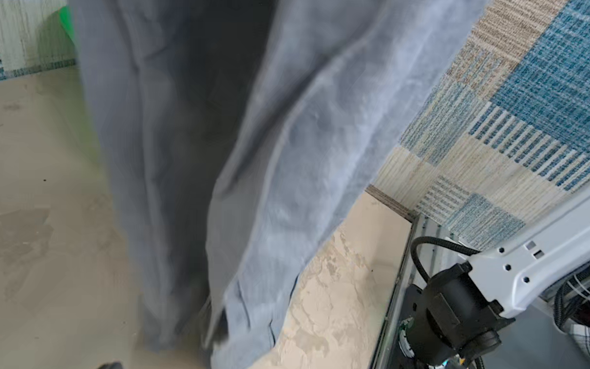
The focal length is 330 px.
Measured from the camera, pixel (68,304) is 34 cm away.
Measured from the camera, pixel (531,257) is 33 cm away.
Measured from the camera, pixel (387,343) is 46 cm away.
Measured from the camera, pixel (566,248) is 31 cm away.
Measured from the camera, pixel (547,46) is 52 cm away.
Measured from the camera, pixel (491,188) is 65 cm away.
